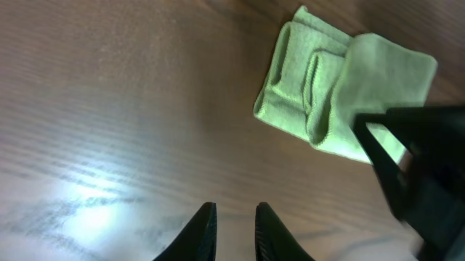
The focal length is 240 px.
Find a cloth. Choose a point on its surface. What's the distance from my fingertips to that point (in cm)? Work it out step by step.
Where the fingertips would meet: at (232, 214), depth ~ 9.5 cm
Cloth: at (339, 75), depth ~ 23.1 cm
Forward = object depth - fingertip depth = 23.1 - 9.5 = 13.6 cm
Right of the fingertips ~ 10.5 cm
Down from the fingertips ~ -8.8 cm
Total distance = sqrt(forward**2 + right**2 + down**2) = sqrt(13.6**2 + 10.5**2 + (-8.8)**2) = 19.3 cm
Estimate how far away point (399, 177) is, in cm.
13.3
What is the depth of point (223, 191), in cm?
23.3
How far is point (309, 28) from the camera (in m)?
0.234
